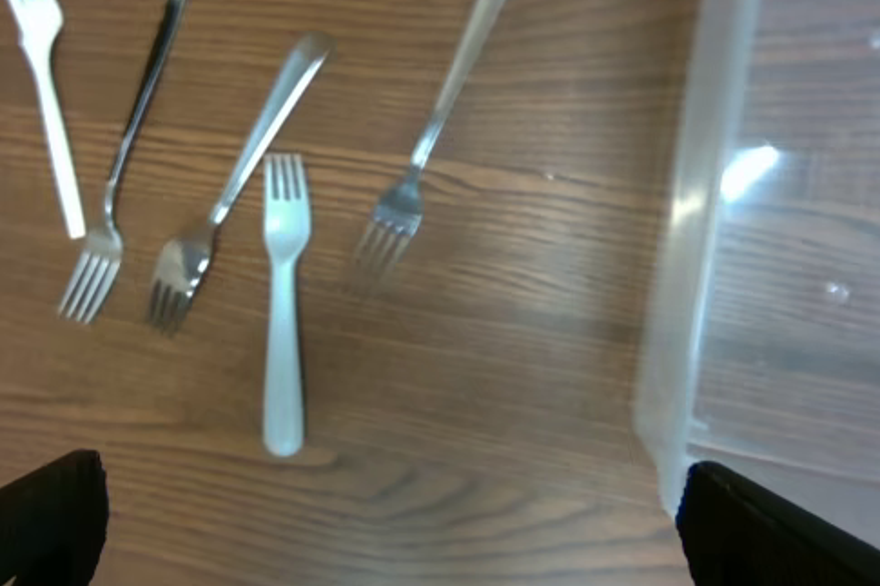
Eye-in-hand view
The in-plane displacement between the gripper axis and the silver handle located at column 312, row 49 amounts to 4.5 cm left and 4.0 cm up.
The arm's lateral step to align the jaws with the thin metal utensil located at column 187, row 253 is 11.1 cm left.
Relative to the gripper, the white plastic handle located at column 283, row 371 is on the left.
Measured along the approach axis, the fingertips are short of the white plastic handle located at column 283, row 371 by 18.8 cm.
